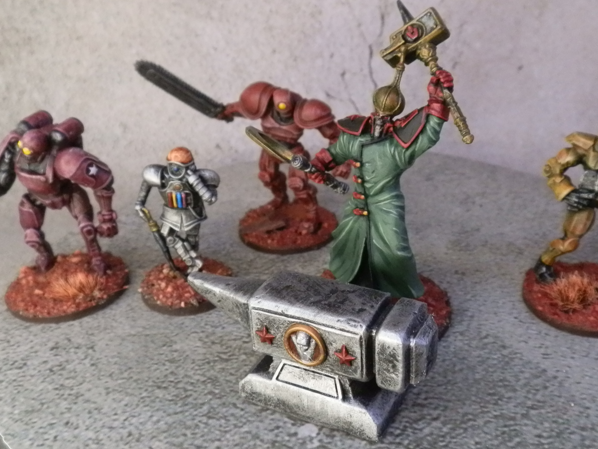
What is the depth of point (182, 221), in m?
0.154
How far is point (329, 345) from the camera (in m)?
0.127
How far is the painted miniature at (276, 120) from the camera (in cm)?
19.4
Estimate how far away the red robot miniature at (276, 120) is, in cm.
19.4
